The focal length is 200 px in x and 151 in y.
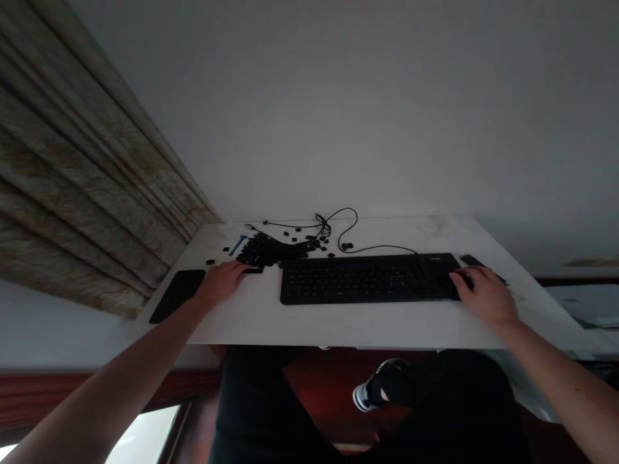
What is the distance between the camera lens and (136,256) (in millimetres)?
429

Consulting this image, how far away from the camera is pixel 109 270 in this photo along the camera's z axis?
0.375 m

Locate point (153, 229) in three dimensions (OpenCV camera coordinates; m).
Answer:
(-0.371, -0.009, 0.473)

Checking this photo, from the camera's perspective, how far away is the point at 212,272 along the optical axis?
0.473m

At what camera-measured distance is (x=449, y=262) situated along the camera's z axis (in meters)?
0.484

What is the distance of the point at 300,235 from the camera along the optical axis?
0.609 meters

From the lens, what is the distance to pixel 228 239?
24.09 inches

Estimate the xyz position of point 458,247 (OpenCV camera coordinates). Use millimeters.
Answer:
(382, 52, 522)

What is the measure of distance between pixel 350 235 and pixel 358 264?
123 millimetres

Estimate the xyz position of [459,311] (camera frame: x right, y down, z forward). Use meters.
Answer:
(0.299, 0.211, 0.405)

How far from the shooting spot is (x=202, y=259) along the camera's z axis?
55.5 centimetres

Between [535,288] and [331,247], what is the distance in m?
0.449

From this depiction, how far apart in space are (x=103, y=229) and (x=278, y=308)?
15.09 inches

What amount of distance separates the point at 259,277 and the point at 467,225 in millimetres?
611

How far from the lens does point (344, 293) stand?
0.456 metres

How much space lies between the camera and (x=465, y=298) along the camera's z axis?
40.3cm

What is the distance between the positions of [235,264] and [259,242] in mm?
132

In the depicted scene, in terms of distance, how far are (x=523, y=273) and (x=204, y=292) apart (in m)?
0.701
